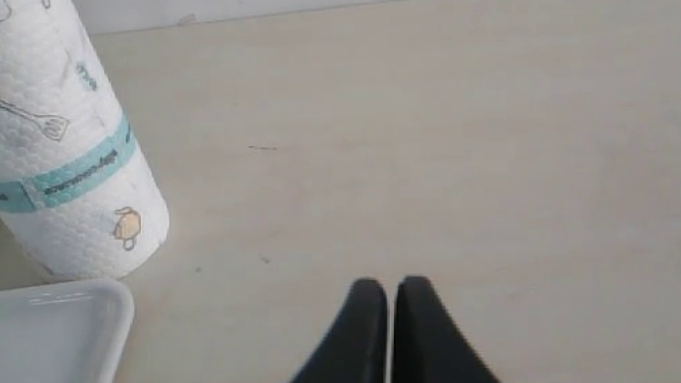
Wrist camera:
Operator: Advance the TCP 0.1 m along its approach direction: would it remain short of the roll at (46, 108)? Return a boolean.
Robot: true
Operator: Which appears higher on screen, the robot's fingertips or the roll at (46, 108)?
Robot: the roll at (46, 108)
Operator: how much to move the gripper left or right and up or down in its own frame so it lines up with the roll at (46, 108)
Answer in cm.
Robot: left by 16.9 cm, down by 2.6 cm
